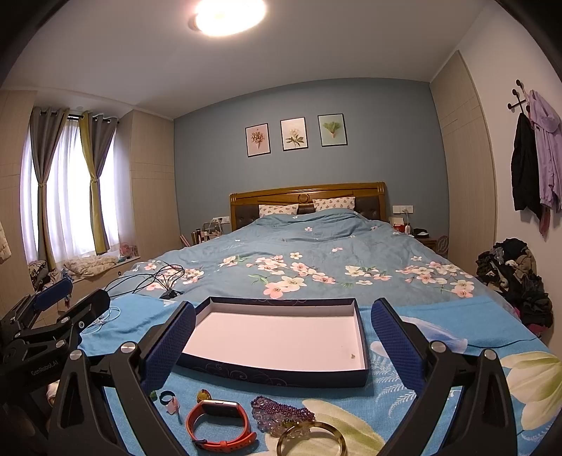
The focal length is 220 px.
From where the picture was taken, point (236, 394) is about 21.1 centimeters away.
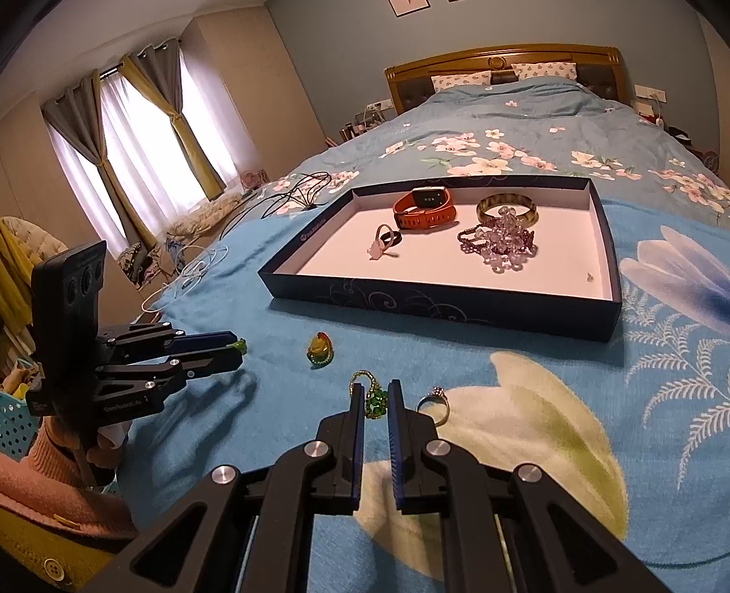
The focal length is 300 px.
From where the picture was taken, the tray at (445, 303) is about 18.3 centimeters away.
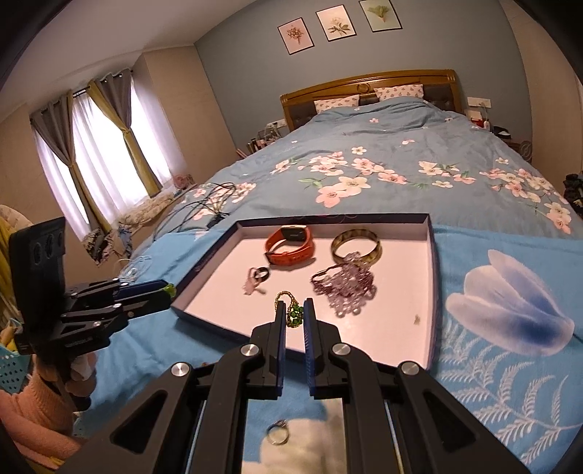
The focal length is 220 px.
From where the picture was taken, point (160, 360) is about 21.7 centimeters away.
